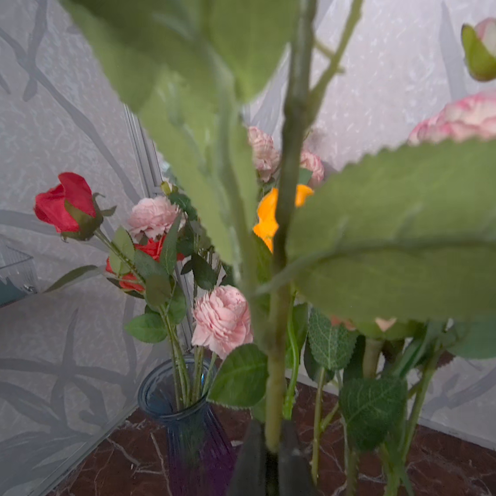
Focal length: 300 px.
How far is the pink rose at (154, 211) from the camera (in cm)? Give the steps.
Physical span ≈ 5.3 cm
Endpoints: (142, 232), (164, 196)
Span in the image = sqrt((164 - 142)^2 + (232 - 196)^2) = 42 px
Depth = focal length * physical span / span in the image = 300 * 5.3 / 42 = 37.9 cm
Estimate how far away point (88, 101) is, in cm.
57.0
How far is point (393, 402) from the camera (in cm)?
12.4
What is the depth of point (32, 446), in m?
0.56
